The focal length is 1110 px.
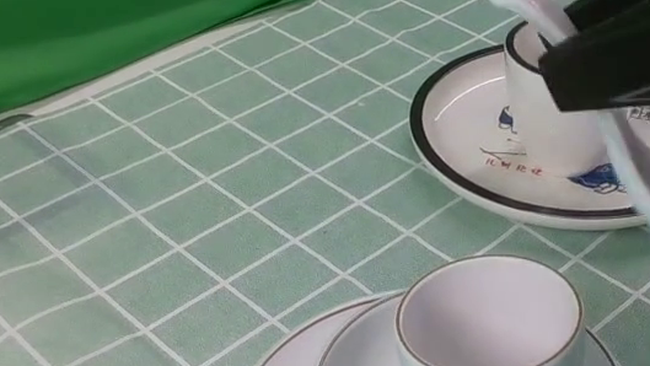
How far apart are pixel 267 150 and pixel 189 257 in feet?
0.344

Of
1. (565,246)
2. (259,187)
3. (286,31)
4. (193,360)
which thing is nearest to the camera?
(193,360)

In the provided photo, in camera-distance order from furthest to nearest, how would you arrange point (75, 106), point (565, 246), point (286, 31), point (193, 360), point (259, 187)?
point (286, 31)
point (75, 106)
point (259, 187)
point (565, 246)
point (193, 360)

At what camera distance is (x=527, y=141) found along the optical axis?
24.98 inches

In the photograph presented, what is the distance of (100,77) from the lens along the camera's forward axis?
755 mm

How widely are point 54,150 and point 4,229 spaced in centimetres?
7.8

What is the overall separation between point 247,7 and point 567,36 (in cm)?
48.1

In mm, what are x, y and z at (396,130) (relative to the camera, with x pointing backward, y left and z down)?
(-694, -45, -33)

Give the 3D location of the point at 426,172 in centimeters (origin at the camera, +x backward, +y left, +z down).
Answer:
(-65.6, -6.0, -0.6)

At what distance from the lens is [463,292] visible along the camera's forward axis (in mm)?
454

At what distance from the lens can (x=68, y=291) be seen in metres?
0.582

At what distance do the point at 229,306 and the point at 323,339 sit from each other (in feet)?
0.236

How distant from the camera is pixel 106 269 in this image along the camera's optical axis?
0.597 m

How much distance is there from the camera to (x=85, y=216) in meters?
0.634

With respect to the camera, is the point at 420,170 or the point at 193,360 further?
the point at 420,170

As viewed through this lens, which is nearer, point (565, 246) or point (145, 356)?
point (145, 356)

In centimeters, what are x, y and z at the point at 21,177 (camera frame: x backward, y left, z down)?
(-66.6, 17.5, -0.3)

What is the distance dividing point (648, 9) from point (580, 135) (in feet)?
0.880

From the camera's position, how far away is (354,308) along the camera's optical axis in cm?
53.4

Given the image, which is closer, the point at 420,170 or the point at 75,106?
the point at 420,170

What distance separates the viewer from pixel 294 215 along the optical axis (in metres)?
0.627

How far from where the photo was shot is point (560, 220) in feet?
1.899

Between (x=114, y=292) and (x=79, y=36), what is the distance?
22.9cm
